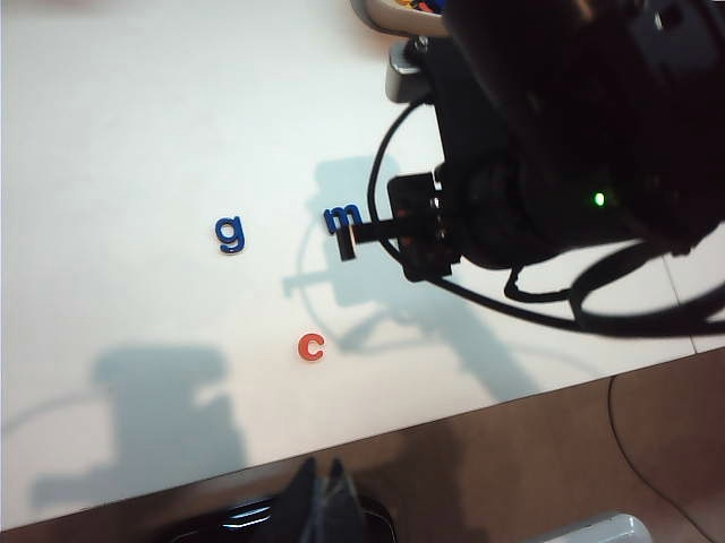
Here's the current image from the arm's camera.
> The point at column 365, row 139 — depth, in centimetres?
51.9
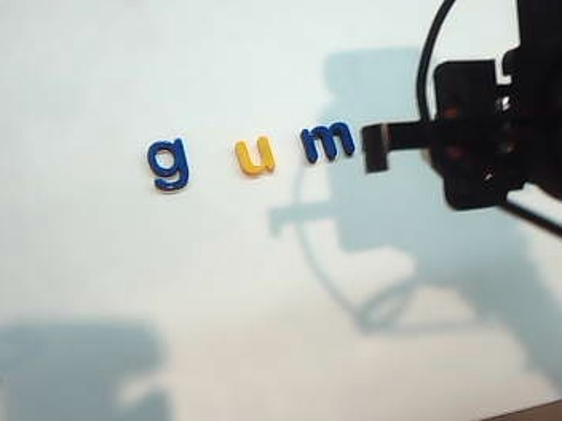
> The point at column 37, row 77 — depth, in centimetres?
47.2
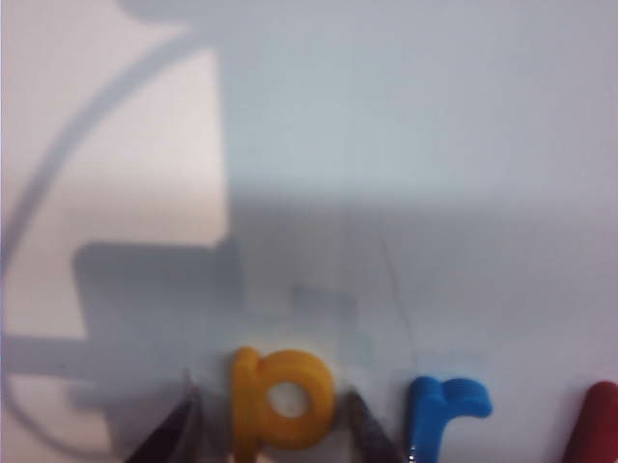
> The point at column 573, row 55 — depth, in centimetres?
7.3
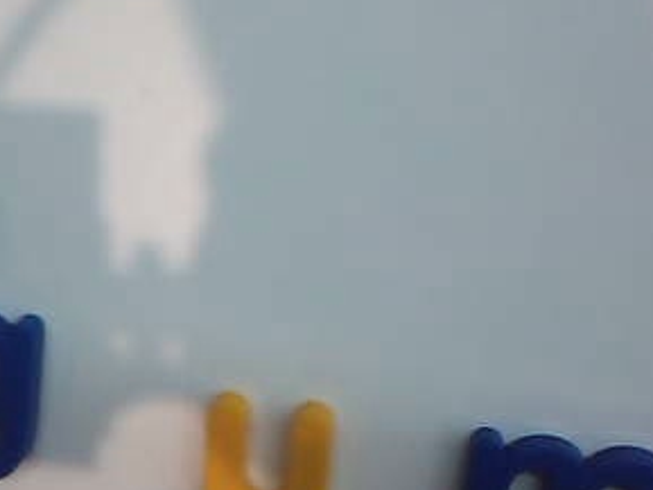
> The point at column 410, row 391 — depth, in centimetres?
17.8
